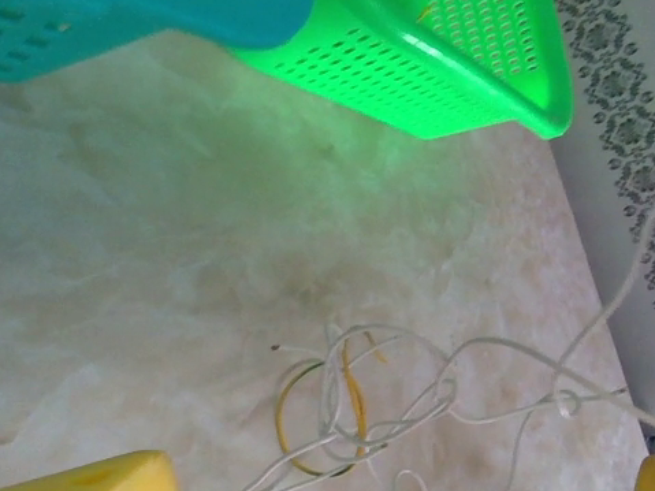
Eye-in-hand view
1. To turn away from the green basket at pixel <439, 44>, should the wrist camera pan left or right?
left
2. Say the green basket at pixel <439, 44> is blown rightward. Does it drift toward the edge or the middle of the image?
the edge
